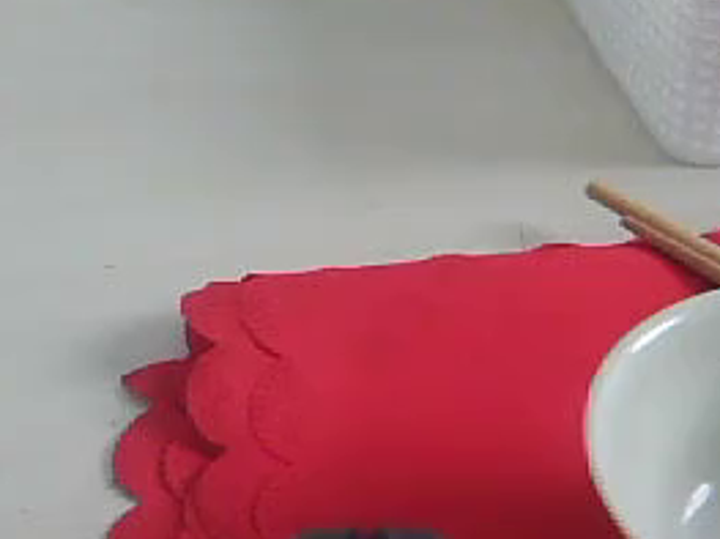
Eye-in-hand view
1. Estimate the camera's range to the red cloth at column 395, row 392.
390 mm
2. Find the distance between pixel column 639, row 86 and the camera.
532 mm
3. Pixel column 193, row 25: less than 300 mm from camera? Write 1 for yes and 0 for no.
0
